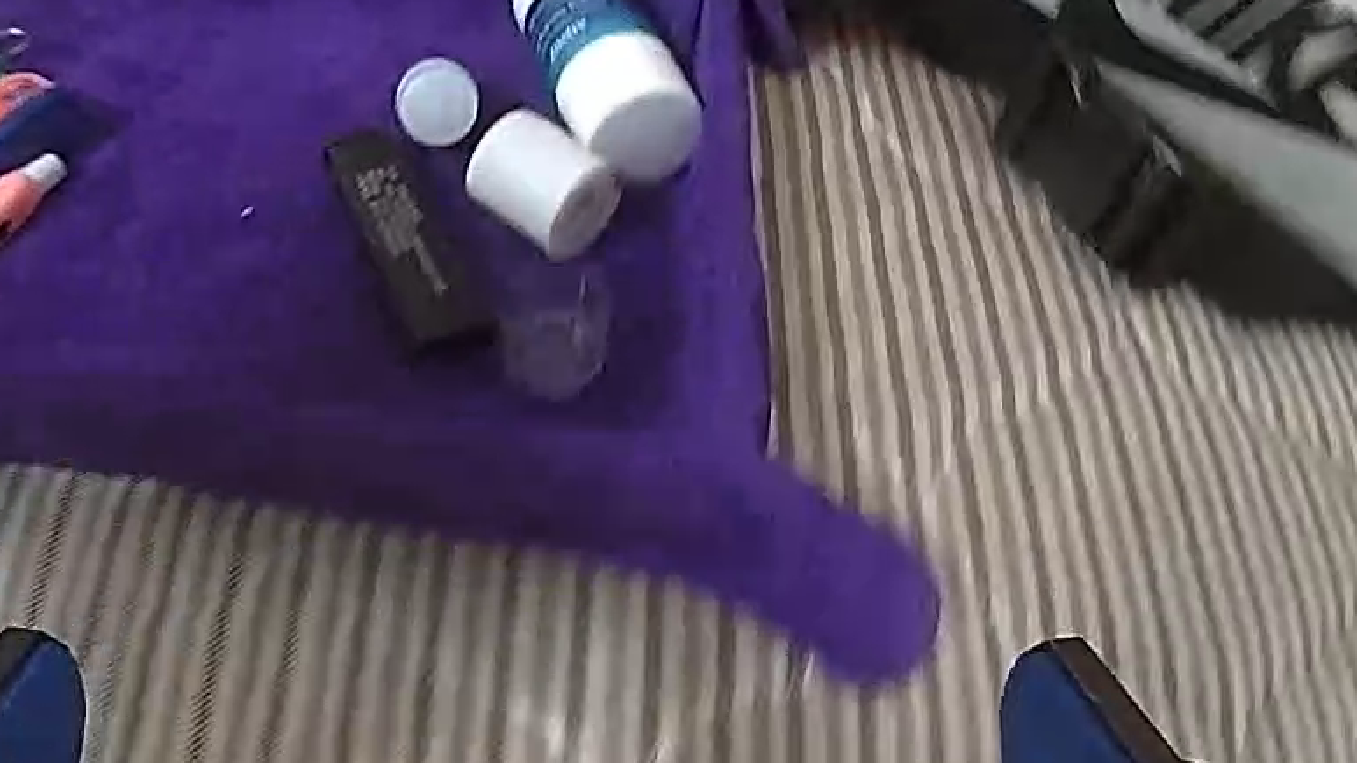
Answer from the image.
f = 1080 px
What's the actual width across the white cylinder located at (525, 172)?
About 2.8 cm

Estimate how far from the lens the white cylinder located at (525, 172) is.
About 27.3 cm

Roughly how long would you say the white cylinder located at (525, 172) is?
About 4.0 cm

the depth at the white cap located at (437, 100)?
About 29.9 cm

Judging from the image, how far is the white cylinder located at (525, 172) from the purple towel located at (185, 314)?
About 9.8 cm

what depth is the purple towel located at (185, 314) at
About 27.6 cm

